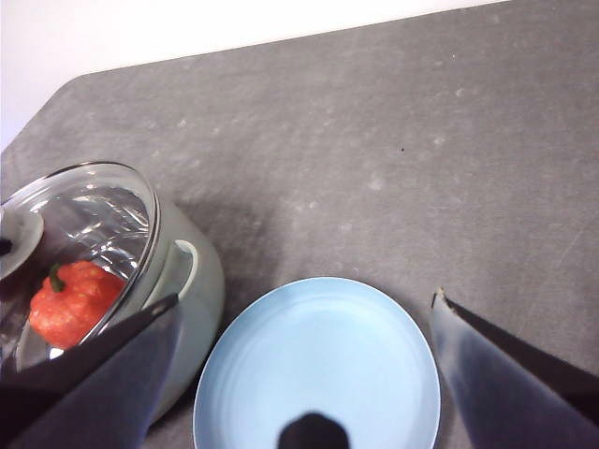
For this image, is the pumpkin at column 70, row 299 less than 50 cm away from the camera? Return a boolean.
true
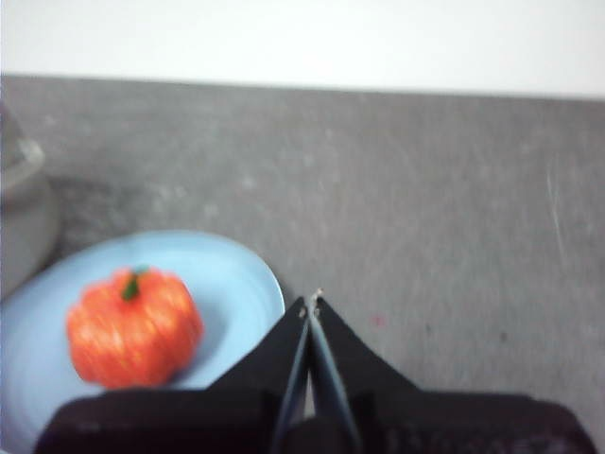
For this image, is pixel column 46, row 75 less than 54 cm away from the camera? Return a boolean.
false
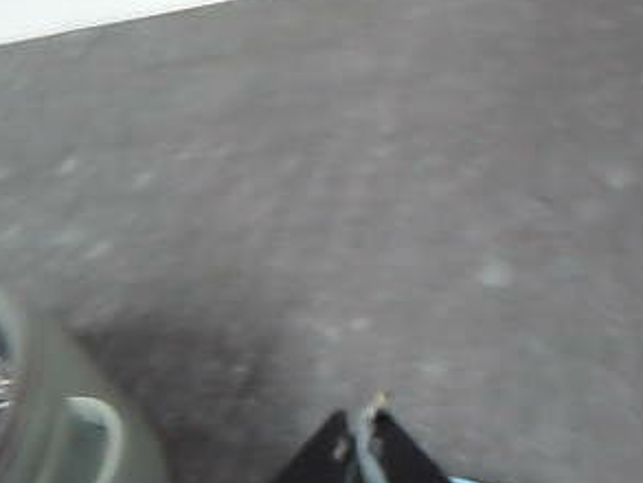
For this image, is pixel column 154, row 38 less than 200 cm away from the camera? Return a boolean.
true
